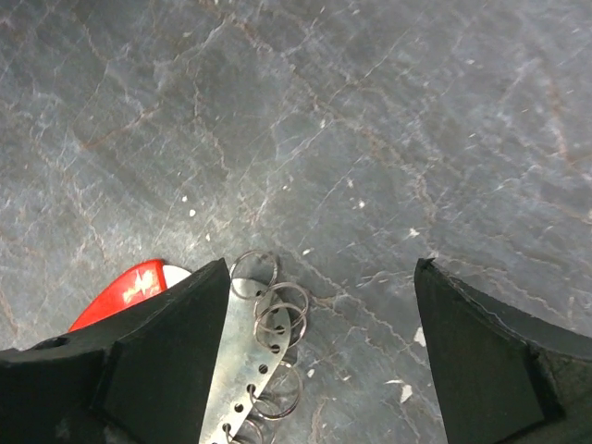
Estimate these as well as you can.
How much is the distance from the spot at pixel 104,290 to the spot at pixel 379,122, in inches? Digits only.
5.8
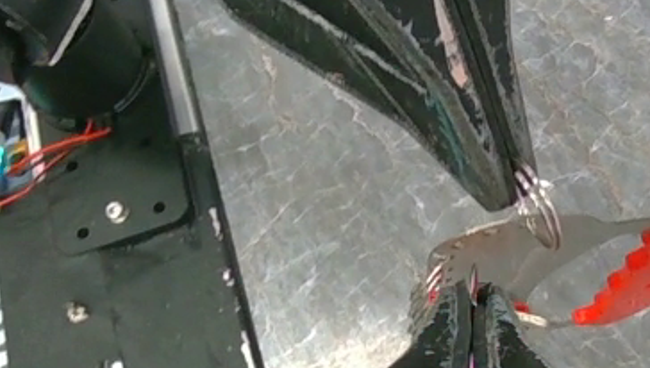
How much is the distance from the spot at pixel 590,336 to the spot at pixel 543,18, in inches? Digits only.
7.1
